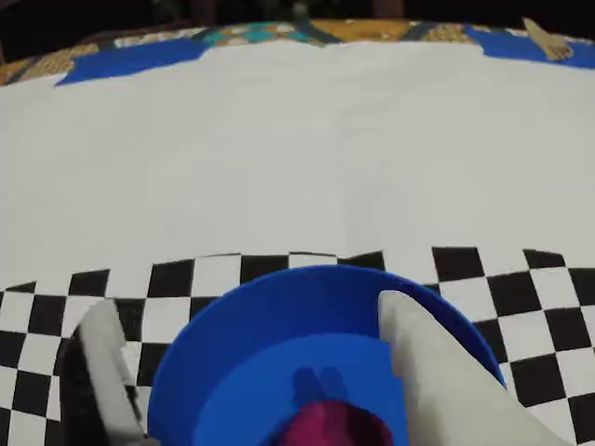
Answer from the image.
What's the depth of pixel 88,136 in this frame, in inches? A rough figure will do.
11 in
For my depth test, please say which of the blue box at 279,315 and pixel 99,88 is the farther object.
Pixel 99,88
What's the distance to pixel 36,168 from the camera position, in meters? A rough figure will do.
0.26 m
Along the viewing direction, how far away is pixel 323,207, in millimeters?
233 mm
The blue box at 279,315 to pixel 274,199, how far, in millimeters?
77 mm
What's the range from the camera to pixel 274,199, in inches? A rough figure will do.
9 in
